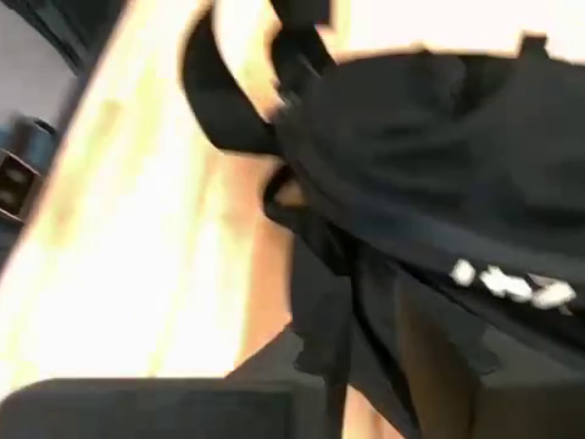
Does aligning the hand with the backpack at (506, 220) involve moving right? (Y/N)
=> Y.
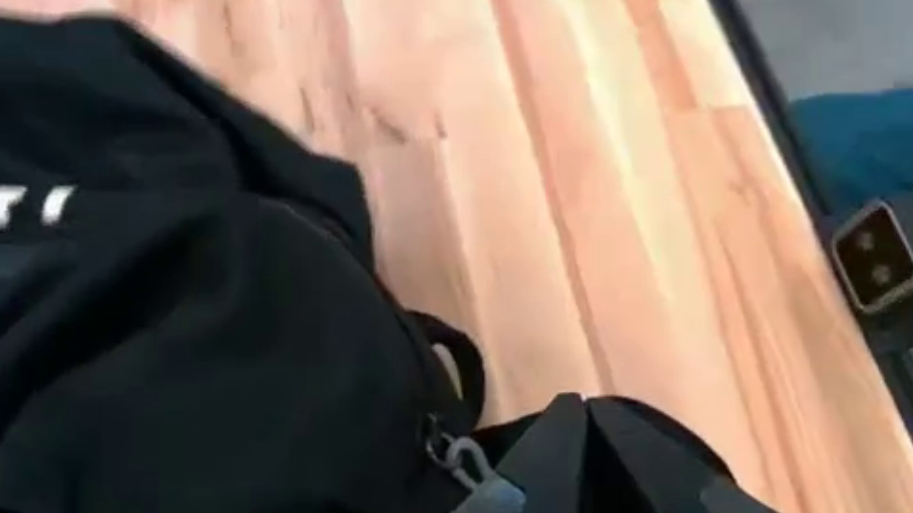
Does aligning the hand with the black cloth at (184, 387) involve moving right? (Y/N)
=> N.
